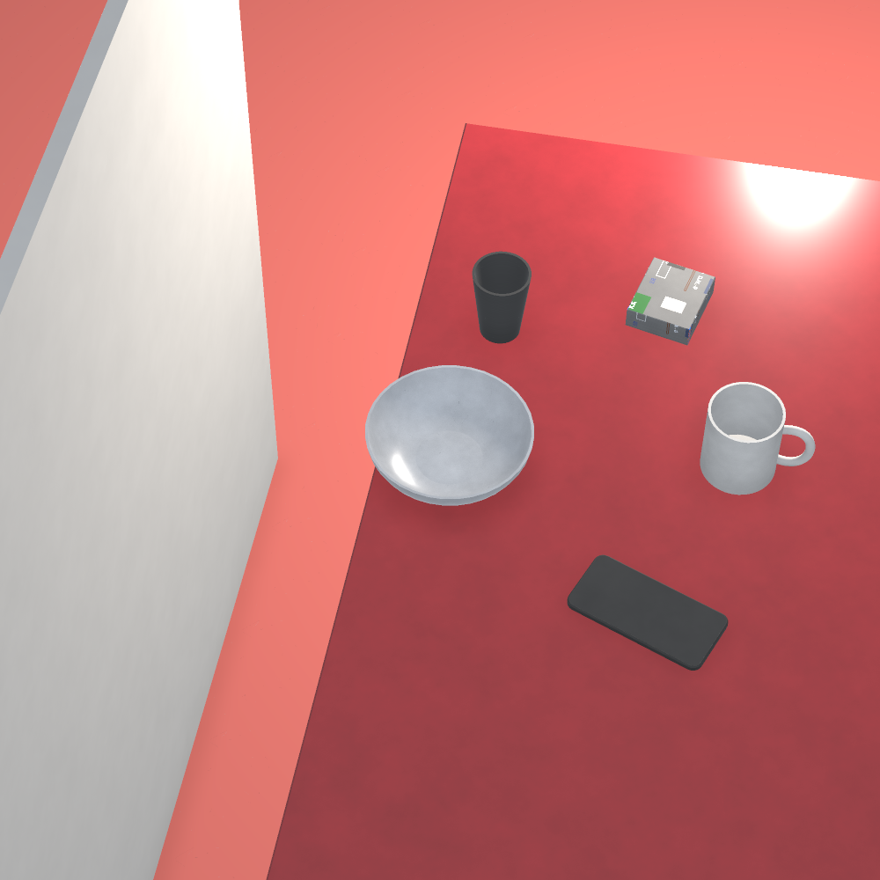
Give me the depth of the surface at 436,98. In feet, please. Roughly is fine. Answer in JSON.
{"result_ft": 13}

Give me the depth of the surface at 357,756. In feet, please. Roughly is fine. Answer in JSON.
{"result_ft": 8}

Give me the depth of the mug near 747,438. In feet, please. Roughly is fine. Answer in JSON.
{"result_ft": 8}

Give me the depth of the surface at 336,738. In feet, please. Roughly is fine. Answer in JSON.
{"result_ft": 8}

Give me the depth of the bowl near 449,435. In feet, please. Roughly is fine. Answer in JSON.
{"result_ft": 8}

